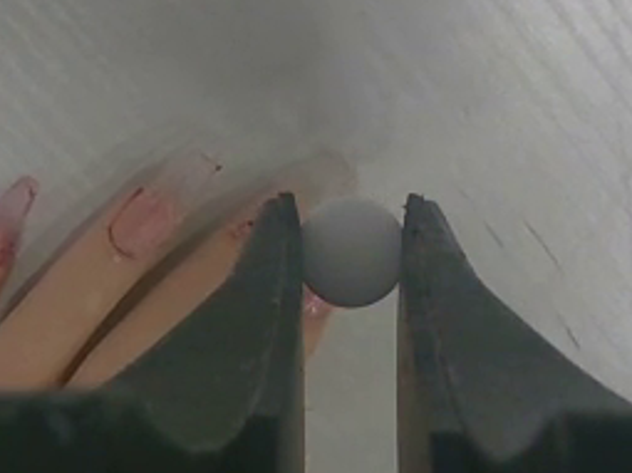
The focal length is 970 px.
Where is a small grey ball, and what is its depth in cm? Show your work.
Pixel: (350, 236)
Endpoints: (351, 199), (351, 305)
Size in pixels = 305 − 199 = 106 px
Actual size ≈ 1.5 cm
Distance from the camera = focal length × actual size / size in pixels = 970 × 1.5 / 106 = 13.7 cm
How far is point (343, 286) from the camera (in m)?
0.135
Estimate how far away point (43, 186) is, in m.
0.182
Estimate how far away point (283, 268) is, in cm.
11.1
